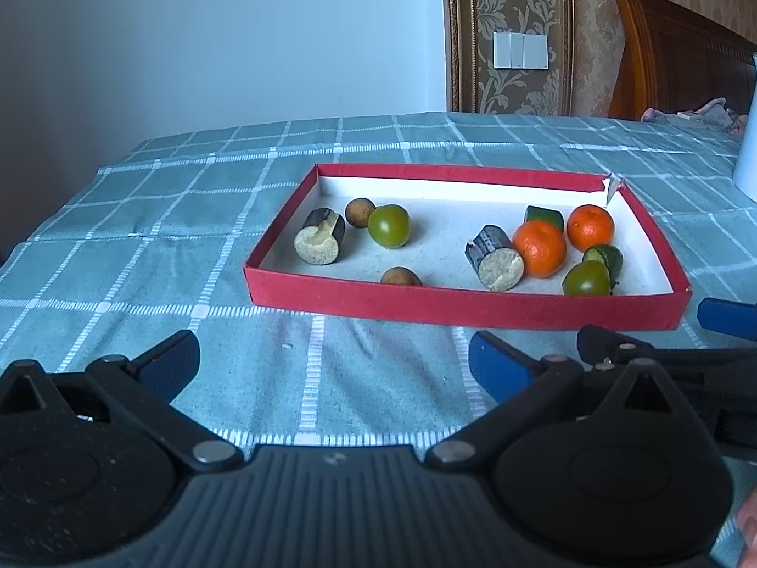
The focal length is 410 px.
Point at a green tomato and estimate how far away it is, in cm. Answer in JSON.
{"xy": [387, 222], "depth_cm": 31.9}
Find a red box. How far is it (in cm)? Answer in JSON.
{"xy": [460, 200], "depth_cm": 39.4}
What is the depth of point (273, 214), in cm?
40.9
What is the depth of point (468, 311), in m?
0.24
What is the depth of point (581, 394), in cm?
8.1
